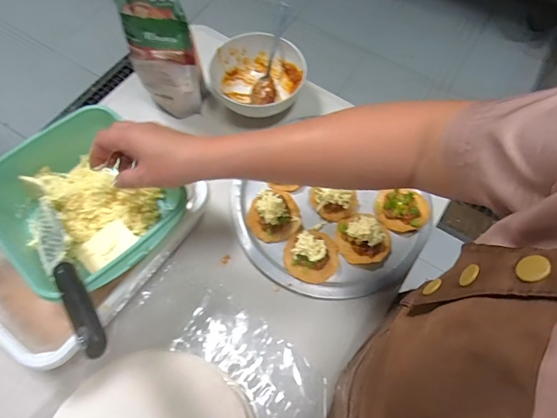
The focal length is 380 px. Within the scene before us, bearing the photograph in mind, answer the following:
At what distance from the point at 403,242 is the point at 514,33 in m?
1.933

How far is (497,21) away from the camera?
6.291ft

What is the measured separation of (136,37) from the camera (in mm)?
537

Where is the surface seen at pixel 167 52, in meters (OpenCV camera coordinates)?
(-0.163, -0.230, 0.560)

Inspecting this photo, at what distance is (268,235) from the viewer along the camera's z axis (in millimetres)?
576

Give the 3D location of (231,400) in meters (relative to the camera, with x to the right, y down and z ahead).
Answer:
(-0.059, 0.240, 0.478)

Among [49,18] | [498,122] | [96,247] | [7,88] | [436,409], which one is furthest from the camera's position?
[49,18]

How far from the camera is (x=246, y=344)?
520mm

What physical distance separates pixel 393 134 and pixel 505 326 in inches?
7.54

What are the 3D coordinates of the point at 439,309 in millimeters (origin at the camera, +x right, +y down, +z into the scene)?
(101, 63, 239)

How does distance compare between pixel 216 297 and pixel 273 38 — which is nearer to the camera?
pixel 216 297

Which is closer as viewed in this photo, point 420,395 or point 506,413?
point 506,413

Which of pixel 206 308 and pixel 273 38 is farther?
pixel 273 38

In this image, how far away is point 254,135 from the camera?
36.3 cm

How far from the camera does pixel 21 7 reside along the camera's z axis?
2029 mm

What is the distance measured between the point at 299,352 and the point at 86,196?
34.7cm

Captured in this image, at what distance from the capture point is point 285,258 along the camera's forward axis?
22.27 inches

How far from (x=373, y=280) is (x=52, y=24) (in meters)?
2.378

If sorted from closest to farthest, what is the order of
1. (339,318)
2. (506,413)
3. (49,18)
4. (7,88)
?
(506,413) < (339,318) < (7,88) < (49,18)

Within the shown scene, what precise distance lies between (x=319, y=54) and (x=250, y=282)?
5.615 feet

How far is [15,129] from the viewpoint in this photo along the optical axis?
172.4 centimetres

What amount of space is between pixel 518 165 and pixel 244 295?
0.400m

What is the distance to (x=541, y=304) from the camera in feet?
0.614
